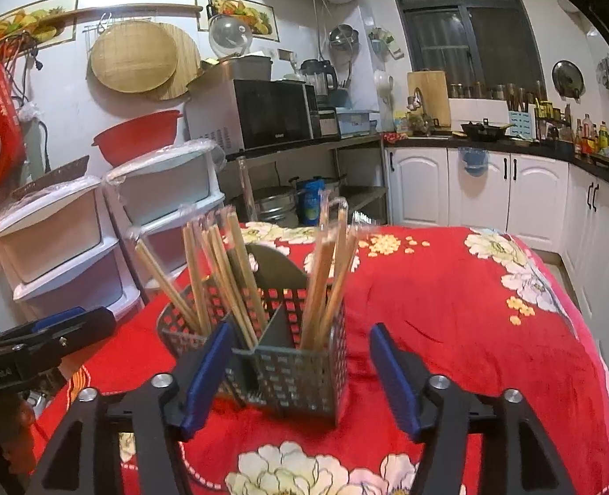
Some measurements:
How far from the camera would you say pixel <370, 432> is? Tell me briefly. Around 20 centimetres.
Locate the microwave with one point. <268, 112>
